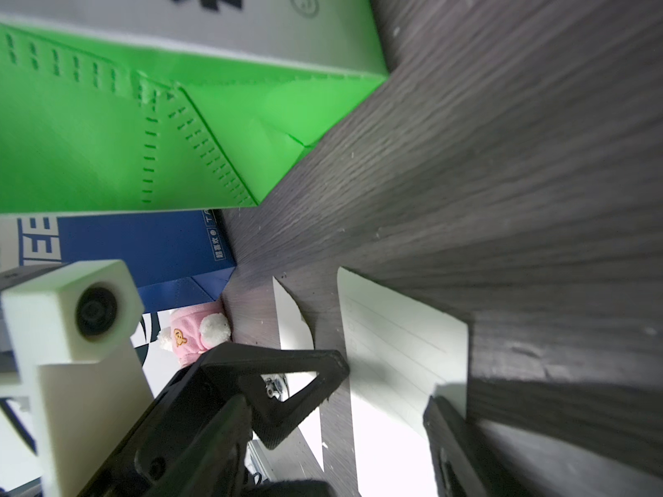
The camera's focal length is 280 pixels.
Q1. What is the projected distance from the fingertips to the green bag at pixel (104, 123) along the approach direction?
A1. Approximately 3.4 centimetres.

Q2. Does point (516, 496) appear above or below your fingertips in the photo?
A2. Point (516, 496) appears below the fingertips in the photo.

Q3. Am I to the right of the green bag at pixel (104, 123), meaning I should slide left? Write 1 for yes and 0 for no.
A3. 1

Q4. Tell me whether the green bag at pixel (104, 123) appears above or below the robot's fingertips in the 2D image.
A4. The green bag at pixel (104, 123) appears above the robot's fingertips in the 2D image.

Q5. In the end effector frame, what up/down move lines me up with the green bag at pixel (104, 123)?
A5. A correction of 8.2 centimetres up.

